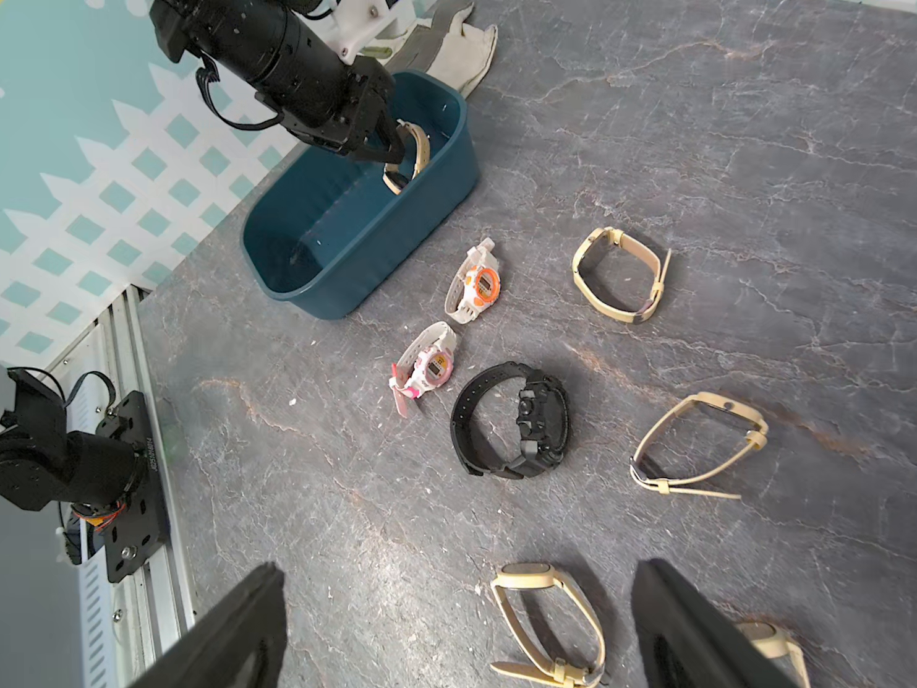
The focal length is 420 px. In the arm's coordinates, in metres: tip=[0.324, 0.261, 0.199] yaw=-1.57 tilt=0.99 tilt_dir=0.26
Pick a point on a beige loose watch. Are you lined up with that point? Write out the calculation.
Beige loose watch: at (546, 630)
Going straight down, the gripper lands at: (569, 594)
Offset right in the picture ≈ -0.018 m
Offset up in the picture ≈ -0.018 m
Picture right, in the arm's axes = (cos(yaw), sin(yaw)) = (cos(-1.57), sin(-1.57)) = (0.001, -1.000)
Picture up, in the arm's axes = (-sin(yaw), cos(yaw)) = (1.000, 0.001)
Move = offset right × picture right + offset up × picture up = -0.018 × (0.001, -1.000) + (-0.018) × (1.000, 0.001) = (-0.018, 0.018) m
Goal = tip + move = (0.324, 0.261) + (-0.018, 0.018) = (0.306, 0.279) m
Distance to move = √((-0.018)² + 0.018²) = 0.025 m
Lined up (within 0.02 m)? 0.025 ≥ 0.02, so no
